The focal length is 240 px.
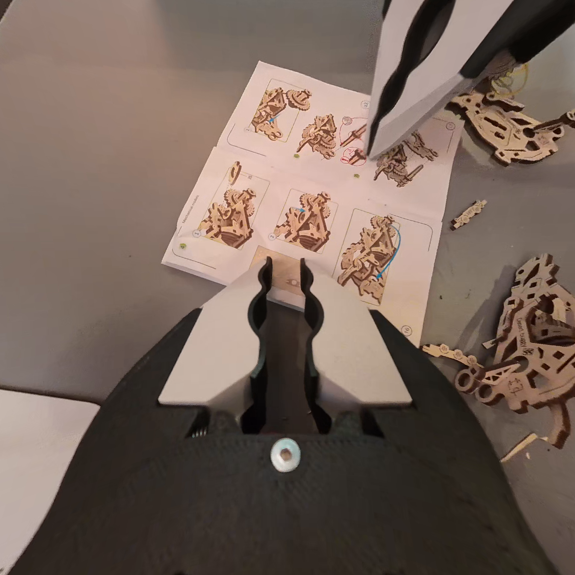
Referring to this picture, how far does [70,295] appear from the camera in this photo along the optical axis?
0.144m

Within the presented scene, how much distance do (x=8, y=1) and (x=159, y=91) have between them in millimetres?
151

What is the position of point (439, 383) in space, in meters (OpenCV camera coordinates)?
(0.042, 0.027, 0.067)

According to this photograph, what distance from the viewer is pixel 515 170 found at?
179 millimetres

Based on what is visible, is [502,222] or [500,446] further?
[502,222]

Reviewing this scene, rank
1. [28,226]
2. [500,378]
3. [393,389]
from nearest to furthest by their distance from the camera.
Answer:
[393,389], [500,378], [28,226]

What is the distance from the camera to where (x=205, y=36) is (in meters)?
0.194

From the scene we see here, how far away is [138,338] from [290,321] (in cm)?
8.9

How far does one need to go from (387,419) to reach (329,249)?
113 millimetres

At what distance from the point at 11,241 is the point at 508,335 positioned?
0.305m

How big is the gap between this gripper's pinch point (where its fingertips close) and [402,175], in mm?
103

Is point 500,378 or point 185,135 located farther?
point 185,135

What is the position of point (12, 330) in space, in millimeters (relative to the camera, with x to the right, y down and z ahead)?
(-157, 25, 138)

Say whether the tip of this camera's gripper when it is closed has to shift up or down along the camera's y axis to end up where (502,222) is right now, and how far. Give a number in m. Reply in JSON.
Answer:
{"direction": "up", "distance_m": 0.030}

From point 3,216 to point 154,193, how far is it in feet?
0.305

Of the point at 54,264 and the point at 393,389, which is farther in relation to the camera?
the point at 54,264

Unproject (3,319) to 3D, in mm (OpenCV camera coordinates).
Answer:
(-163, 18, 139)

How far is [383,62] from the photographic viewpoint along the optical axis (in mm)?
136

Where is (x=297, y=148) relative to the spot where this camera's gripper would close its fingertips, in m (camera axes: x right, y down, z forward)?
(0.007, -0.082, 0.018)

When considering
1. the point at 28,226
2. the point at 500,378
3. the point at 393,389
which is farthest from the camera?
the point at 28,226

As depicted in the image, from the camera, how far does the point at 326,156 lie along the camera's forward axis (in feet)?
0.557

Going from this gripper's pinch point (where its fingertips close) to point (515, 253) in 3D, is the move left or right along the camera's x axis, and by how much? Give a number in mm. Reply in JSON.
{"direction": "right", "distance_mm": 155}

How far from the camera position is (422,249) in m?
0.159

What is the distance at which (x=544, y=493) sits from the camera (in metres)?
0.132

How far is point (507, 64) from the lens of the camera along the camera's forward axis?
13.2cm

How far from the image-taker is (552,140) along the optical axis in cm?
18.5

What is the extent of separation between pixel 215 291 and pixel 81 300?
0.078 metres
